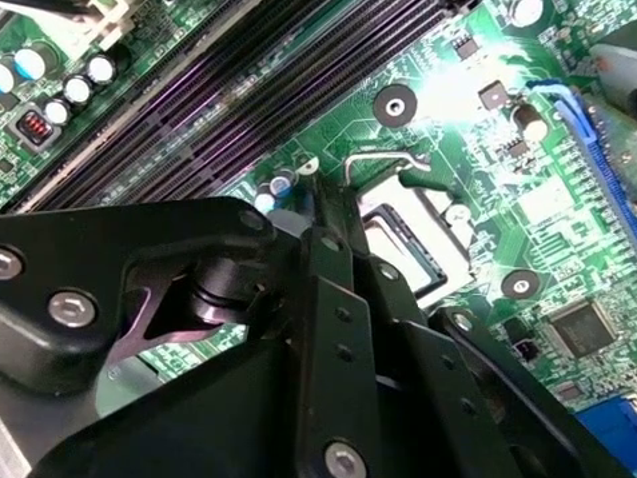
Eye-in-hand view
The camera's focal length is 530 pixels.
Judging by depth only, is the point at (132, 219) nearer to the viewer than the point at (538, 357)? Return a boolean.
true
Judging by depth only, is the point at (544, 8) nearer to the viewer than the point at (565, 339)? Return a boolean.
true
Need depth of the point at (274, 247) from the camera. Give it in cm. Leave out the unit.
11.5
